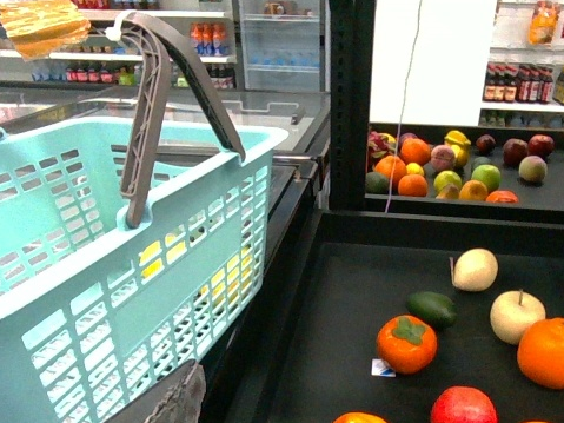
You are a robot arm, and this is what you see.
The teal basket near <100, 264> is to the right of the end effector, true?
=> No.
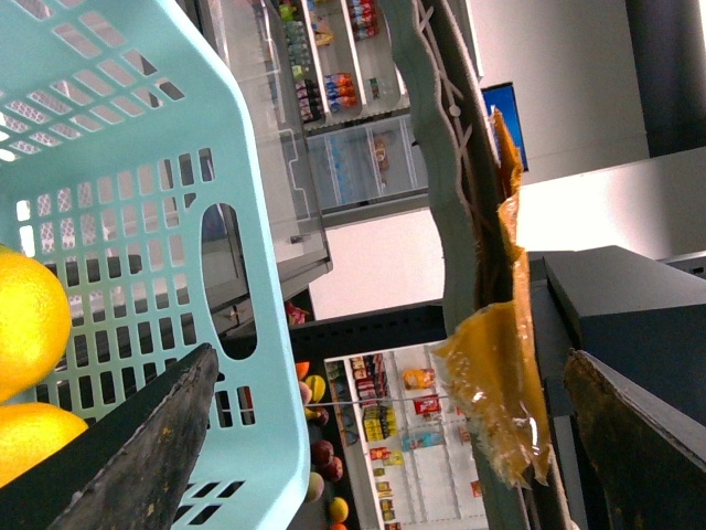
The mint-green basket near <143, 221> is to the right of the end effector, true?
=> No.
